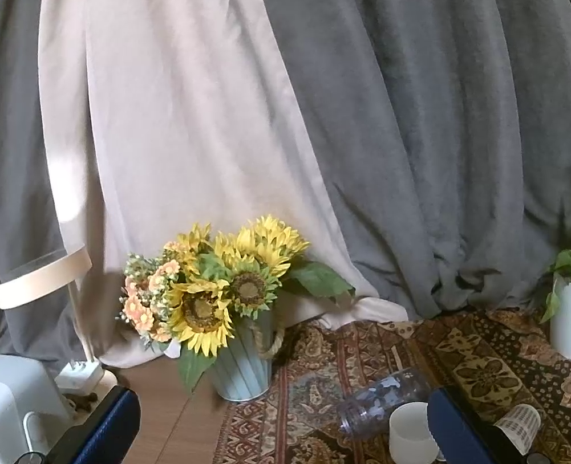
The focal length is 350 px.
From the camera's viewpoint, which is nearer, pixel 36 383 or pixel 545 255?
pixel 36 383

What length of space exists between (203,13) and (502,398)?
0.759m

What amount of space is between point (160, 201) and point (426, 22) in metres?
0.529

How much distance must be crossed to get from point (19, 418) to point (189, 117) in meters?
0.508

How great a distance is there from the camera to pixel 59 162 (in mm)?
564

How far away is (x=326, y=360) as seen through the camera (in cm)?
60.3

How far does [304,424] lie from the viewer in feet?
1.469

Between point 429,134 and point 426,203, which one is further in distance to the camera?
point 426,203

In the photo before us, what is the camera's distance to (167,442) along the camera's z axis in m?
0.435

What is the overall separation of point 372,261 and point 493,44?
0.456 m

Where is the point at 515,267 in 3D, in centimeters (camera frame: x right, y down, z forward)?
(40.0, 4.6, 51.5)

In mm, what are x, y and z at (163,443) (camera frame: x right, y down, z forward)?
(-187, 310, 434)

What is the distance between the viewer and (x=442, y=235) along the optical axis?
56.3 cm

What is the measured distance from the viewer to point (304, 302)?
0.627 metres

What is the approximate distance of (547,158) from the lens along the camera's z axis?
19.22 inches

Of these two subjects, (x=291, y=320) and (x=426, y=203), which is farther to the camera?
(x=291, y=320)

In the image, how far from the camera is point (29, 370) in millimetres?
343

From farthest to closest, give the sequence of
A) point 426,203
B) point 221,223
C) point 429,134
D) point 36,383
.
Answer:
point 221,223, point 426,203, point 429,134, point 36,383

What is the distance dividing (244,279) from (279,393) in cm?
23.1

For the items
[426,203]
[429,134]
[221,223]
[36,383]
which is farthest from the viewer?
[221,223]

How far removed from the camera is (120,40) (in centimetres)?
49.9

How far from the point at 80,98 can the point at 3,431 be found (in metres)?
0.557

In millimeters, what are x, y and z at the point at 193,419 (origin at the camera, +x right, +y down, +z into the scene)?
(-149, 293, 485)
